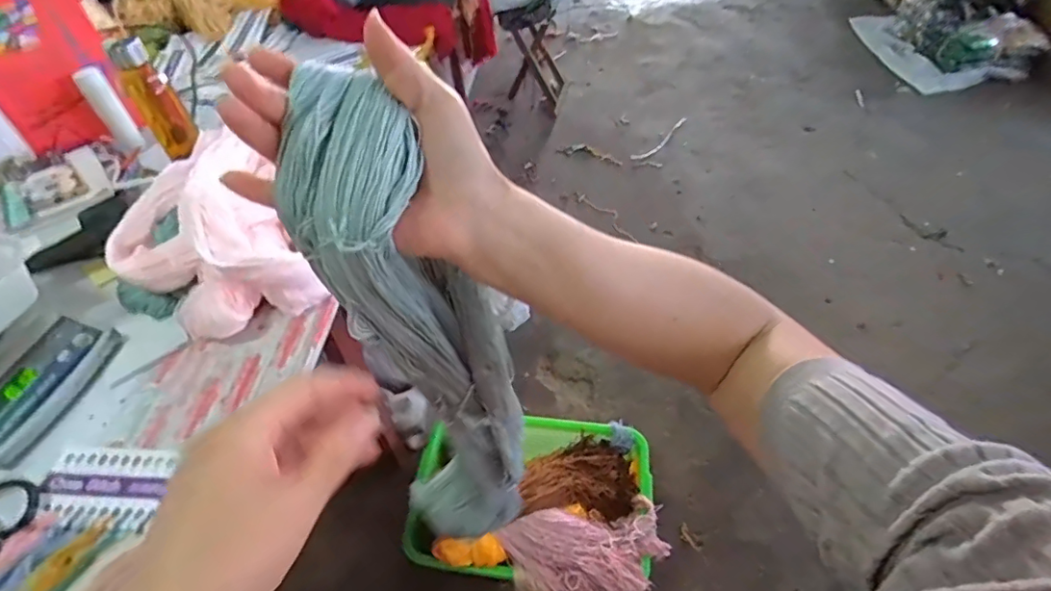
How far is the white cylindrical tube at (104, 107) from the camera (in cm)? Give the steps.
Endpoints: (82, 68), (137, 149)
True size ≈ 18.2 cm
Size in pixels = √((137 - 82)² + (149 - 68)²) = 98 px
Focal length ≈ 550 px
Distance from the camera = focal length · true size / size in pixels = 550 · 18.2 / 98 = 102.1 cm
